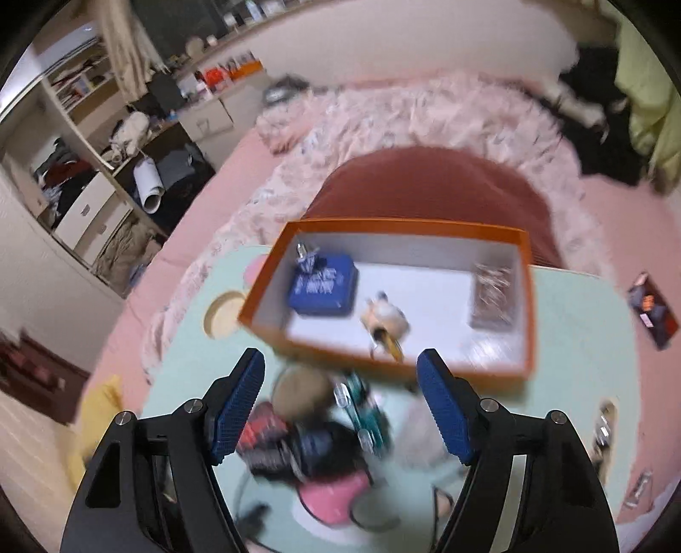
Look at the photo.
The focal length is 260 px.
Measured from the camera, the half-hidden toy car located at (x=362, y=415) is 17.7 centimetres away.
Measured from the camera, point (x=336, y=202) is 32.0 centimetres away.
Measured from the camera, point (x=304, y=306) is 25.3 centimetres away.
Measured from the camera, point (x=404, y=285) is 25.0 centimetres away.
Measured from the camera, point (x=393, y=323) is 21.6 centimetres away.
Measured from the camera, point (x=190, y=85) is 99.1 centimetres away.
